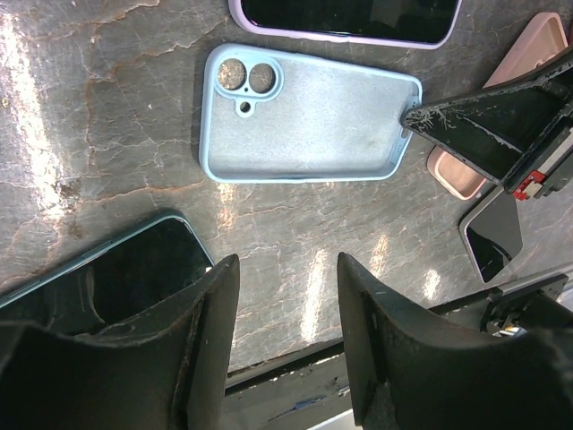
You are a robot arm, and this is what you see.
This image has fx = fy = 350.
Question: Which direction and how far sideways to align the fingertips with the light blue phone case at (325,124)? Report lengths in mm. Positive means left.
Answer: -24

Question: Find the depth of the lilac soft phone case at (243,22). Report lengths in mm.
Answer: 171

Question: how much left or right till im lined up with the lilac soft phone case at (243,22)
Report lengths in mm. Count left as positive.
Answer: +22

